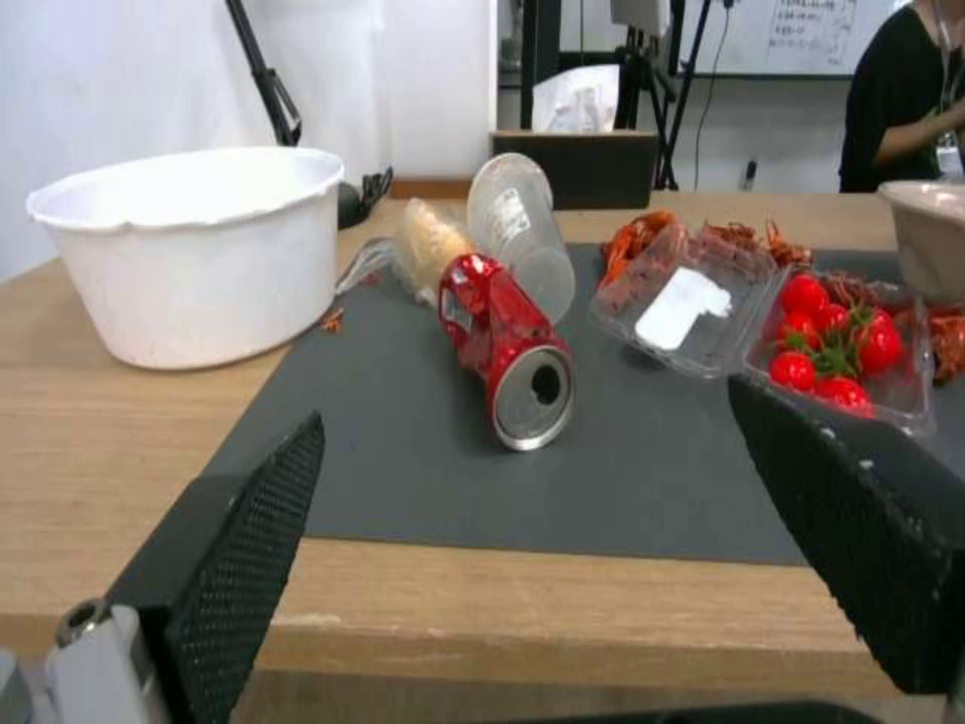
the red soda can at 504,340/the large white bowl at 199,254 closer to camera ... red soda can
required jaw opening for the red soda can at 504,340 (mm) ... 56
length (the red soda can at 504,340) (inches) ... 5.3
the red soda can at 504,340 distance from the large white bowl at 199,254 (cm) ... 21.3
